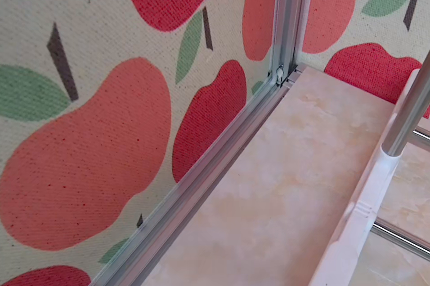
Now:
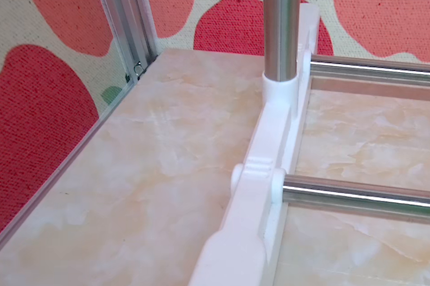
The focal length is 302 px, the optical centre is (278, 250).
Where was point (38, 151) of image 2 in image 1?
[212, 129]
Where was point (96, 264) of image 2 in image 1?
[255, 228]
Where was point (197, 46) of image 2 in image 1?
[328, 68]
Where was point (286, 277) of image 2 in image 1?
[356, 272]
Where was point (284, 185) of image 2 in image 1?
[374, 223]
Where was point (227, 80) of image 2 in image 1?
[347, 113]
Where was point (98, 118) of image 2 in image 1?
[245, 105]
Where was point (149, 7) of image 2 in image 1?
[304, 30]
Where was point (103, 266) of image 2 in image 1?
[259, 231]
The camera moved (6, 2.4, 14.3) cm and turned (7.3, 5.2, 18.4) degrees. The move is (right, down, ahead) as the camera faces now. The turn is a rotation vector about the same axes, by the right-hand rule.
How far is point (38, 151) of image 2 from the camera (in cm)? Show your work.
In image 1: (212, 129)
Lens distortion: small, but non-square pixels can throw off triangulation
Depth ≈ 28.8 cm
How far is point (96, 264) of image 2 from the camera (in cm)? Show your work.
In image 1: (255, 228)
Lens distortion: small
With the camera's turn undone = (255, 228) rotated by (-7.3, -5.2, -18.4) degrees = (228, 279)
Disparity in x = 228 - 96 = 132 px
Pixels from centre = 228 - 278 = -50 px
Depth = (focal length × move right - pixels from centre × move ahead) / disparity = (302 × 6 - (-50) × 14.3) / 132 = (1812 - (-715)) / 132 = 2527 / 132 = 19.1 cm
